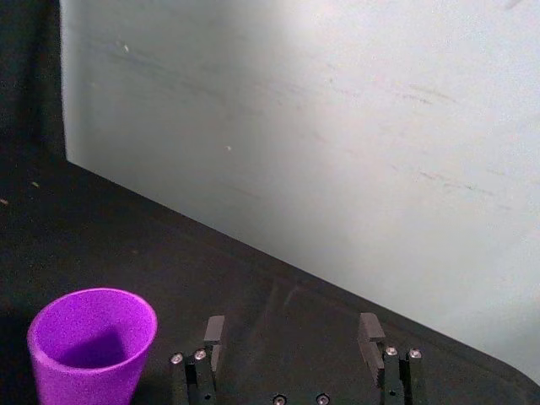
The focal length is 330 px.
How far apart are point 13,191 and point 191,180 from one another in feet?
1.399

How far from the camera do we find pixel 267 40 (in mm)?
677

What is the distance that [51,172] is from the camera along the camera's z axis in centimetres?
50.2

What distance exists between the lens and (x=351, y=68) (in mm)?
639

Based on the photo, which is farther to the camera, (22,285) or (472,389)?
(472,389)

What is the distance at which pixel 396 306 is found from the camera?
2.462 ft

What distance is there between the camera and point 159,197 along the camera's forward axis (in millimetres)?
884

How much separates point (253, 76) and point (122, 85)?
35.1cm

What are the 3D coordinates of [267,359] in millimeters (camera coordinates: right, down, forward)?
(-1, 149, 313)

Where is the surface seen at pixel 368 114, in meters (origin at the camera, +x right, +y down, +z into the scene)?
(0.195, -0.174, 0.652)

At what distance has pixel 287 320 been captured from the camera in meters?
0.367

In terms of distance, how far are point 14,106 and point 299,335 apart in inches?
34.18

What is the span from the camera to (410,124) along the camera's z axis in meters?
0.632

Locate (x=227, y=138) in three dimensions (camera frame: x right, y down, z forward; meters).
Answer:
(-0.097, -0.148, 0.766)

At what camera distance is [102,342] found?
0.230 m

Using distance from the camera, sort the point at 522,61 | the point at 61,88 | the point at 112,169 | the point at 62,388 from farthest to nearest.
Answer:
the point at 112,169
the point at 61,88
the point at 522,61
the point at 62,388

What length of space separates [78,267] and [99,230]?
0.072 meters

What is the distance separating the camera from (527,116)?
569mm

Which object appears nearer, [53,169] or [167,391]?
[167,391]

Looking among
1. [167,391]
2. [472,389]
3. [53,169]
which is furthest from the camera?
[53,169]

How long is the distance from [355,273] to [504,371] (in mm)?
380

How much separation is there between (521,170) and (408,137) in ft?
0.666

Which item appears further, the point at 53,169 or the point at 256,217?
the point at 256,217
